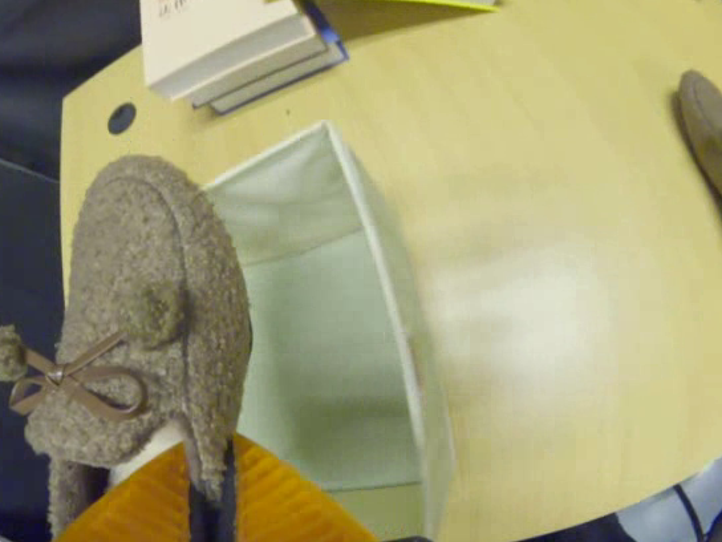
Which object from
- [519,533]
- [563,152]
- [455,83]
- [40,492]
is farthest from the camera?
[40,492]

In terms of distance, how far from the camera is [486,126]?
0.378 meters

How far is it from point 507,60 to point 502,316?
286 mm

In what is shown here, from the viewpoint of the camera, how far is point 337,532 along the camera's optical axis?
8.7cm

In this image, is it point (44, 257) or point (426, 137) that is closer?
point (426, 137)

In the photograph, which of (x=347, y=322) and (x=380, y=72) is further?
(x=380, y=72)

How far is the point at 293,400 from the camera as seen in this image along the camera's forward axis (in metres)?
0.360

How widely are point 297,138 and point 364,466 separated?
0.956 ft

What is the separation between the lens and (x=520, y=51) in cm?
38.2

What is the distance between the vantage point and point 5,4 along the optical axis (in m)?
0.375

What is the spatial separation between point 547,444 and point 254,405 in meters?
0.263

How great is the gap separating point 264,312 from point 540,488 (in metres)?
0.310

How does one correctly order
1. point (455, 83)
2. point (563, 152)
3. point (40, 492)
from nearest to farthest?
1. point (563, 152)
2. point (455, 83)
3. point (40, 492)

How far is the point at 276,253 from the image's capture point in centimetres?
38.2

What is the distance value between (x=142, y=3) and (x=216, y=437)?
54.3cm

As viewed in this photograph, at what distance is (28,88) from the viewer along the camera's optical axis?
1.829 ft

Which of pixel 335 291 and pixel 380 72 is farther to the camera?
pixel 380 72

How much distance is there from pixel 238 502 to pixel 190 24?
44.6 cm

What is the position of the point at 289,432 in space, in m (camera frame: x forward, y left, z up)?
(0.355, 0.054, -0.161)

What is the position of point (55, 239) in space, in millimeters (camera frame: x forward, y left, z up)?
(782, 662, 84)

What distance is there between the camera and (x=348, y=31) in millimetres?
443

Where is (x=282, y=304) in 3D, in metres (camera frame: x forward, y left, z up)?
(0.385, 0.070, -0.035)

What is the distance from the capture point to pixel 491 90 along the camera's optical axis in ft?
1.258
